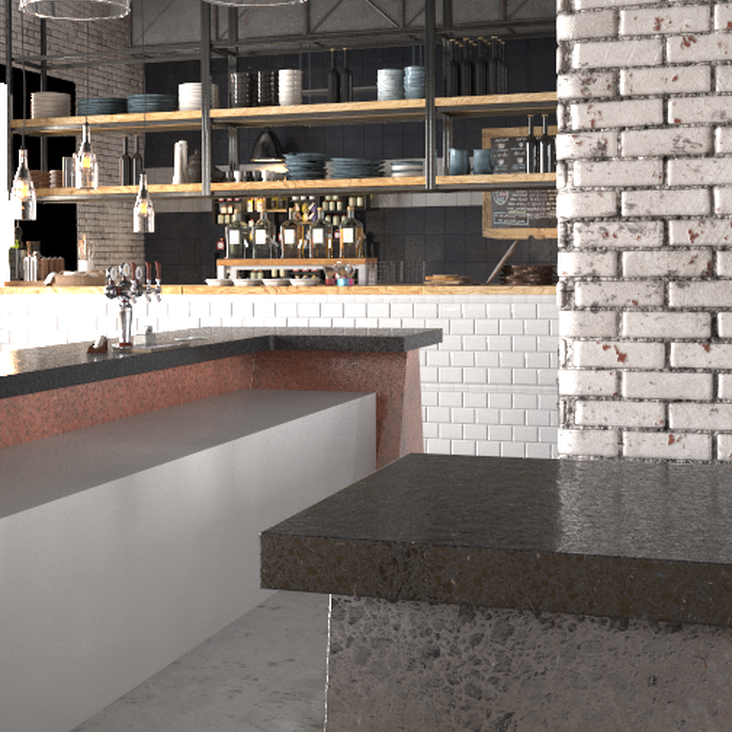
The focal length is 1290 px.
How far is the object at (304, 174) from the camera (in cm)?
1057.0
